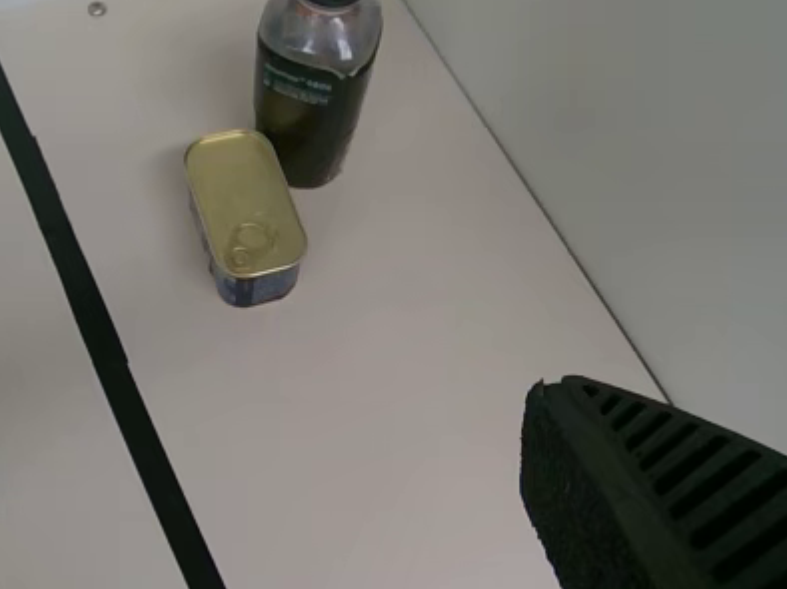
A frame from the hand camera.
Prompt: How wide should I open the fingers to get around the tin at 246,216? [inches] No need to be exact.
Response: Around 2 inches

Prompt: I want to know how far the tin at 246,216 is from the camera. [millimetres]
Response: Around 465 millimetres

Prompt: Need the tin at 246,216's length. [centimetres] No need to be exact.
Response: Around 11 centimetres

